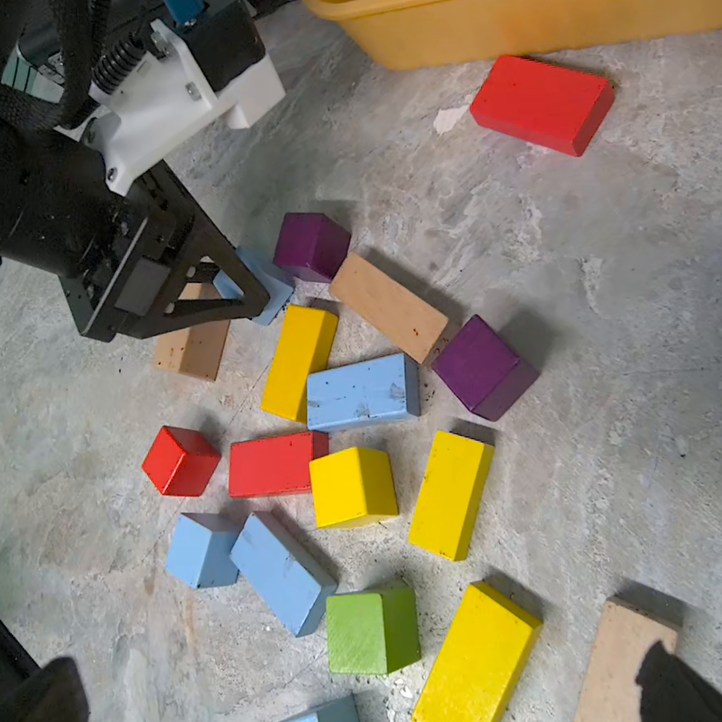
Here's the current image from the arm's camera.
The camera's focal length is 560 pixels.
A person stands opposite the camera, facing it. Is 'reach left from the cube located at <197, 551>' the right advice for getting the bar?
Yes.
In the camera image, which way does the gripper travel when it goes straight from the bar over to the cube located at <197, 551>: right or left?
Left.
